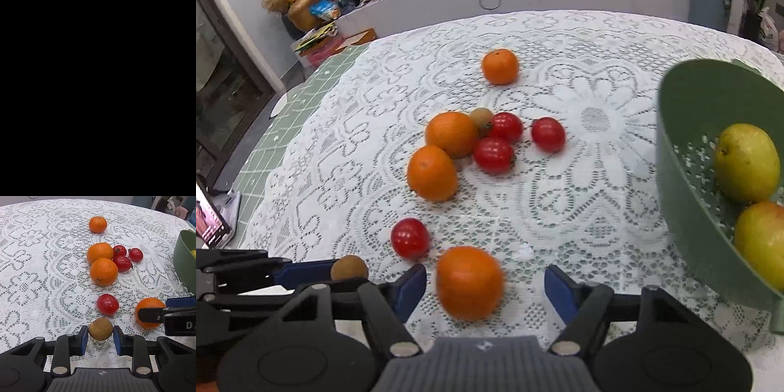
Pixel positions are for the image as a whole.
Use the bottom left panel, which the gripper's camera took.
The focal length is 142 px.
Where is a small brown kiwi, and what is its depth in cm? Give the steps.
Pixel: (100, 328)
Opposite edges: (92, 337), (110, 321)
Size in the image = sqrt((110 - 92)^2 + (337 - 321)^2) = 24 px
True size: about 2.6 cm
Depth = focal length * true size / size in the image = 142 * 2.6 / 24 = 15.4 cm
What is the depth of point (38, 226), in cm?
30.3
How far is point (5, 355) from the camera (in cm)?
6.2
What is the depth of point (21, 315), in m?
0.181
